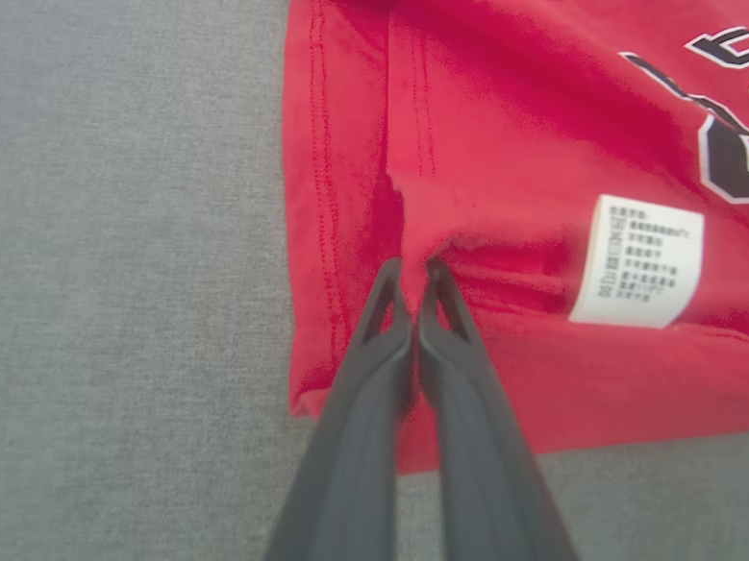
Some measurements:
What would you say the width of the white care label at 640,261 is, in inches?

I'd estimate 1.0 in.

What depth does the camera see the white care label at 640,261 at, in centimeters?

Roughly 10.5 cm from the viewpoint.

